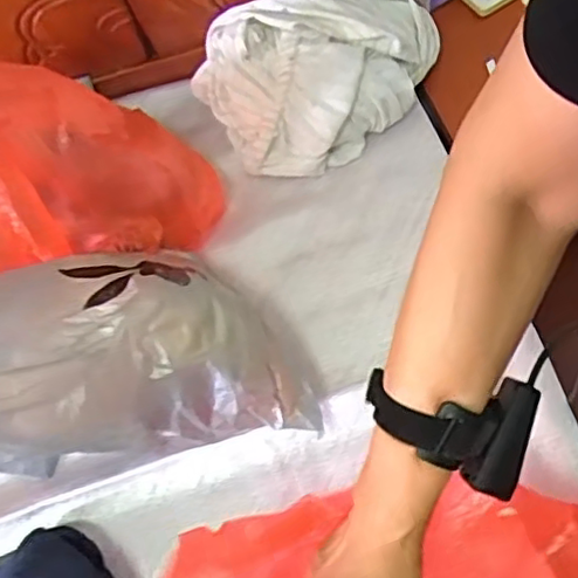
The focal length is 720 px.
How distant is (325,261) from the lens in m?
0.83

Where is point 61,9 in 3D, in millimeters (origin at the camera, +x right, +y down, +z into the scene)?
(-255, -318, 839)

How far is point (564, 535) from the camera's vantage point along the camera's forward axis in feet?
1.69

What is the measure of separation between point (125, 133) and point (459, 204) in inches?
20.68

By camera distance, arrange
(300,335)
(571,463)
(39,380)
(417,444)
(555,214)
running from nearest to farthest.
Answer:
(555,214) < (417,444) < (39,380) < (571,463) < (300,335)

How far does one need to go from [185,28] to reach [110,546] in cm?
59.2

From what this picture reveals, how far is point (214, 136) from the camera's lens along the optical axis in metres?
0.90

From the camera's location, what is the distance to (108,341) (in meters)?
0.59

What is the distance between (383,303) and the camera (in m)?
0.80

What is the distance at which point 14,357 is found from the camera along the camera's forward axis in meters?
0.55

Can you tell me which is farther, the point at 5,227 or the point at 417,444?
the point at 5,227

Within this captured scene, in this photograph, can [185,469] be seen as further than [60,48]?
No

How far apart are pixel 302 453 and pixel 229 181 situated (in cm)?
34.2

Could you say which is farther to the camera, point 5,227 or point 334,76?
point 334,76

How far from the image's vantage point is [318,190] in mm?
870

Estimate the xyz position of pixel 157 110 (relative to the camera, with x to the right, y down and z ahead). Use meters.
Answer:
(-0.168, -0.234, 0.954)

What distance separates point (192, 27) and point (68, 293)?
0.42 m

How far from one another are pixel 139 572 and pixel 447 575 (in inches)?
13.08

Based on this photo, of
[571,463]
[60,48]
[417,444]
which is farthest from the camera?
[60,48]

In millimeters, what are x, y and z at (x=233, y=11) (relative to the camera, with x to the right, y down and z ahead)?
(-67, -340, 873)

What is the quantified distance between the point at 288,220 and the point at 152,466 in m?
0.31

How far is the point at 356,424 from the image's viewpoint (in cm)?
74.5

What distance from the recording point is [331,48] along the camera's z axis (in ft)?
2.75
